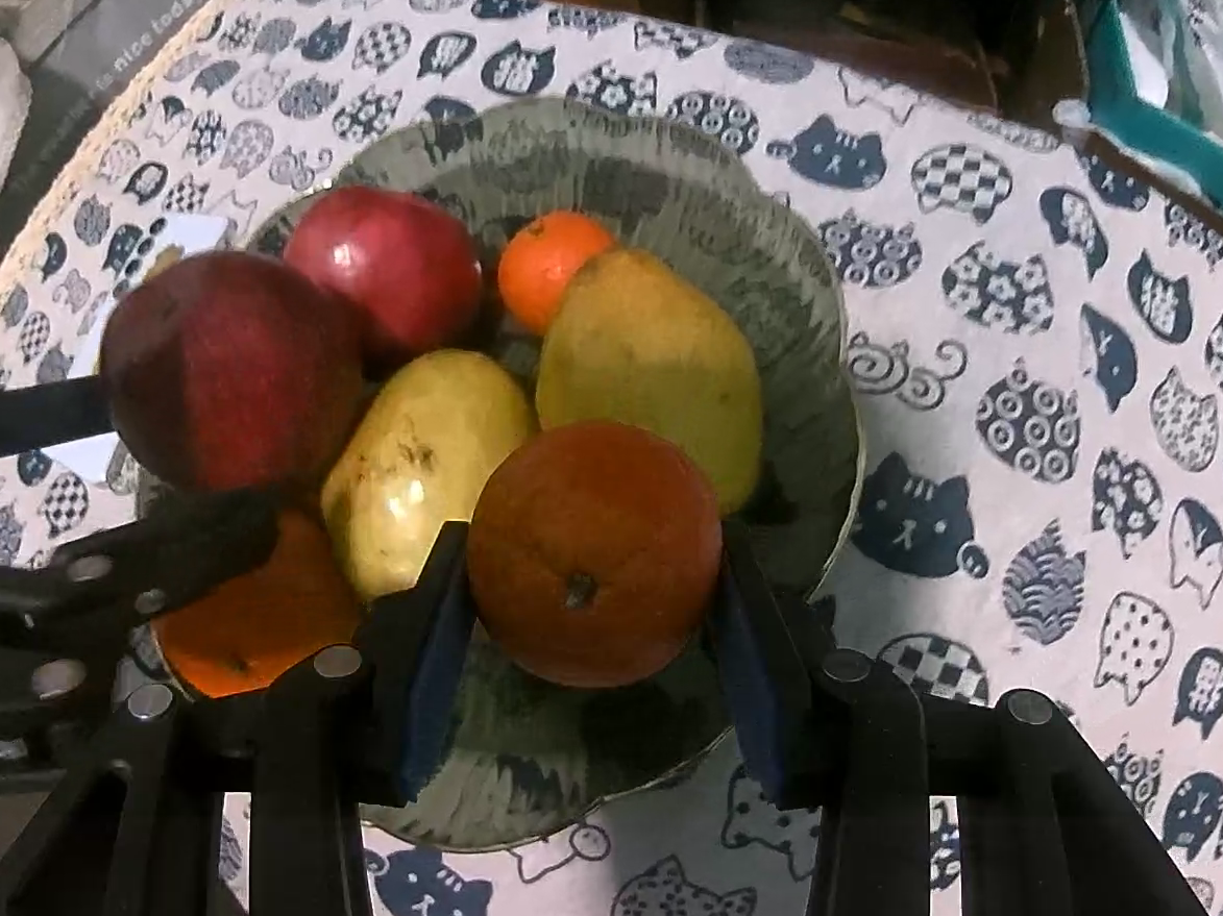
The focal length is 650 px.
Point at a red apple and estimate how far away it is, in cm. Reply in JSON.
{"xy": [382, 272], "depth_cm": 18.7}
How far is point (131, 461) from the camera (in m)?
0.253
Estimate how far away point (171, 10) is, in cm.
38.0
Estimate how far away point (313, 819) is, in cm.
4.9
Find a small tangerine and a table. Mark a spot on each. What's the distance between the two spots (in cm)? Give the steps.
Small tangerine: at (548, 267), depth ≈ 20.0 cm
Table: at (1140, 439), depth ≈ 16.6 cm
Gap in the image plane ≈ 21.6 cm
Depth gap = 20.0 − 16.6 = 3.4 cm
Total distance = √(gap in the image plane² + depth gap²) = √(21.6² + 3.4²) = 21.9 cm
